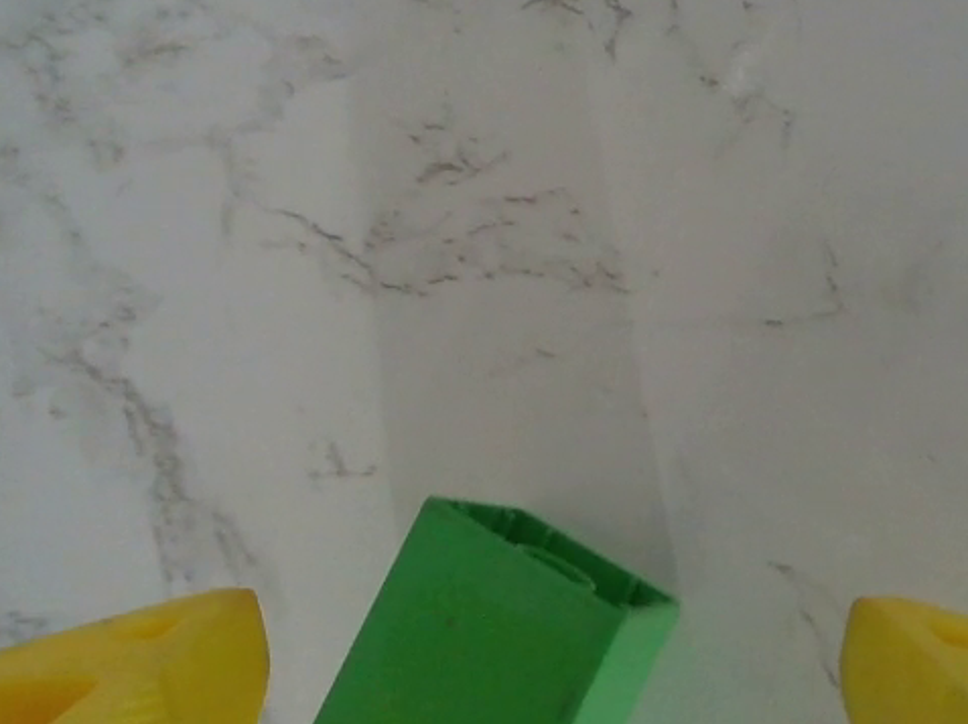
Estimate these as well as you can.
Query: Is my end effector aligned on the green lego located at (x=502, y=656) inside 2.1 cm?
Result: Yes
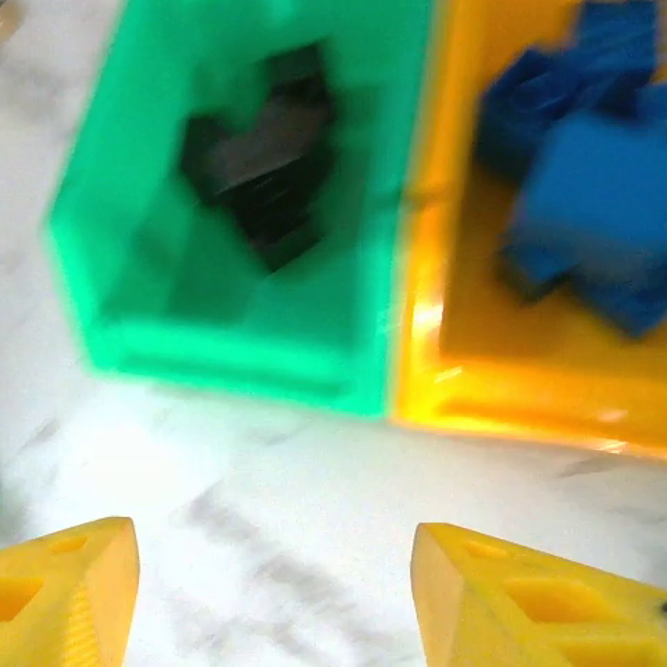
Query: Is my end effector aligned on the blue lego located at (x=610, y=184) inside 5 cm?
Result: No
